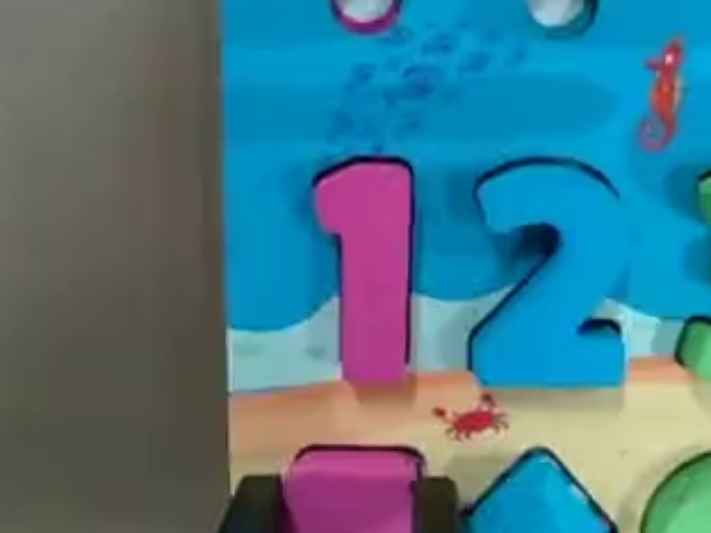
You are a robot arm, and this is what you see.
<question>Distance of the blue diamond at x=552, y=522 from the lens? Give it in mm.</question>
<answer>158 mm</answer>
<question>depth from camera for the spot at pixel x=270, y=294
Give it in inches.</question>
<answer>6.1 in</answer>
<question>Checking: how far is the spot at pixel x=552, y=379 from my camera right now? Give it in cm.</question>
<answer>15.2 cm</answer>
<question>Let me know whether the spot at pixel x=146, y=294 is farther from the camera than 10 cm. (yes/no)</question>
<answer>yes</answer>
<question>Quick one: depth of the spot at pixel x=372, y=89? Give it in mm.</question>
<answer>147 mm</answer>
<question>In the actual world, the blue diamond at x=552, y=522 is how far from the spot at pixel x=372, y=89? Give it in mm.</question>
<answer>83 mm</answer>
